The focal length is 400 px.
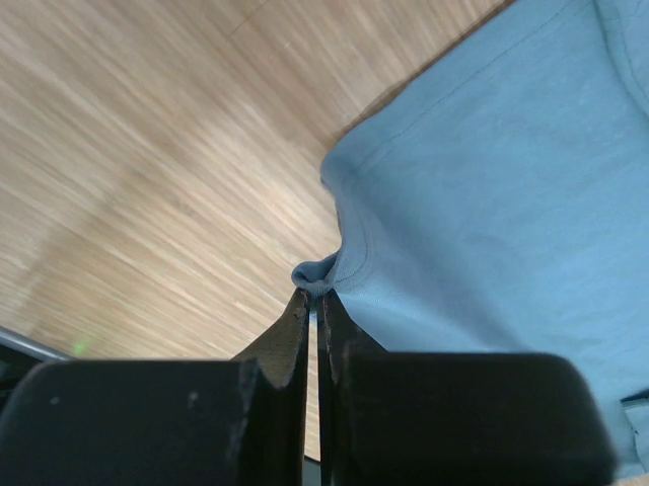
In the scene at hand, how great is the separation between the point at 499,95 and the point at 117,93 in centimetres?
17.5

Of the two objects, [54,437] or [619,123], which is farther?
[619,123]

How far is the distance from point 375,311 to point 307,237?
0.06m

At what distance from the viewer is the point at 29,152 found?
18.3 centimetres

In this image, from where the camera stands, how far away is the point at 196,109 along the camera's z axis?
0.18 m

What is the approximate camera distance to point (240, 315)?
0.869 ft

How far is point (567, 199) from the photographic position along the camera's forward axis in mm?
232

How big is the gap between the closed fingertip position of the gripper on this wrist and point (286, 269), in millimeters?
97

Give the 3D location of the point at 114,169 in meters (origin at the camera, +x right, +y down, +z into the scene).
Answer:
(-0.103, -0.037, 0.193)

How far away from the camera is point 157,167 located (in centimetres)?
19.5

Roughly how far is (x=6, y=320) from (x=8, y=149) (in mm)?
125

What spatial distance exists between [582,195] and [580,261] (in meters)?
0.06

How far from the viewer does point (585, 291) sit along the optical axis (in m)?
0.28

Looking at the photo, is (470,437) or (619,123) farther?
(619,123)

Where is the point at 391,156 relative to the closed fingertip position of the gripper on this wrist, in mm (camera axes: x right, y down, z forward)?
(37, -64, 54)

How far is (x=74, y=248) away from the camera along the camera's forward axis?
219mm

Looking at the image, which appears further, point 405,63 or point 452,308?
point 452,308

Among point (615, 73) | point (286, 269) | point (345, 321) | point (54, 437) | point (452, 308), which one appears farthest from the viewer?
point (452, 308)

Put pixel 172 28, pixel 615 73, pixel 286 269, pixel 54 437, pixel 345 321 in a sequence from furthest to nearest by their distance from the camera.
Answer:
pixel 286 269 → pixel 615 73 → pixel 172 28 → pixel 345 321 → pixel 54 437

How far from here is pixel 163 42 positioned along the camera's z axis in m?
0.16

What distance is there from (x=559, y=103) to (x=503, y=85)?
0.03m

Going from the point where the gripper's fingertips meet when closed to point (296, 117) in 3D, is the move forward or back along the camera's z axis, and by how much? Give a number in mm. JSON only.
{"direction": "forward", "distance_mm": 37}

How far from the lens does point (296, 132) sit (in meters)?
0.19

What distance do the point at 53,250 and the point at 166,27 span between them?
0.14m

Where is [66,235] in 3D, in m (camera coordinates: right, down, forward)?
(-0.140, -0.005, 0.213)

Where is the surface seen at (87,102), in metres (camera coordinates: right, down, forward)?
(-0.104, -0.062, 0.172)

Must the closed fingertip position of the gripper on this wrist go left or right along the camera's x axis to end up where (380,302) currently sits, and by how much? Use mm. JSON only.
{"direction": "right", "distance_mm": 37}
